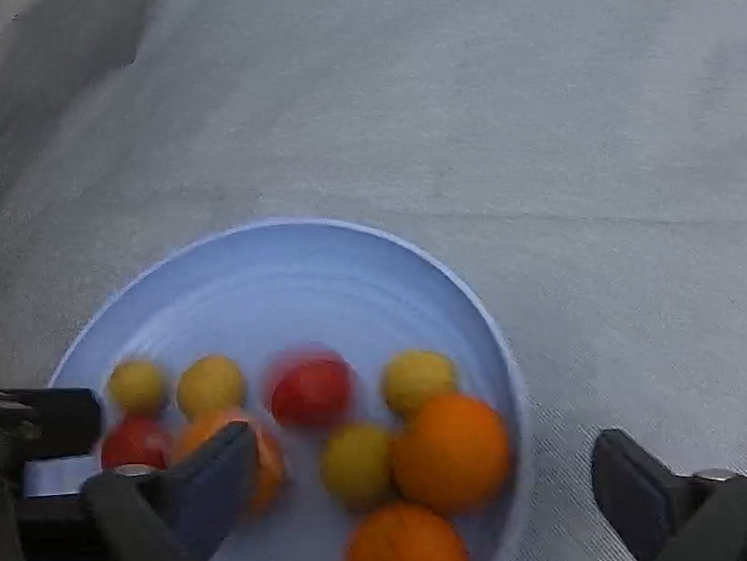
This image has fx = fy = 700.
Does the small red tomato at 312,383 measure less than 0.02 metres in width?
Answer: No
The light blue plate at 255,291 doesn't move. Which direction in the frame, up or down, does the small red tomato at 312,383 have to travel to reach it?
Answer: Up
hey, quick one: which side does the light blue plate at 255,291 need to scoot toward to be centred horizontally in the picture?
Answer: Right
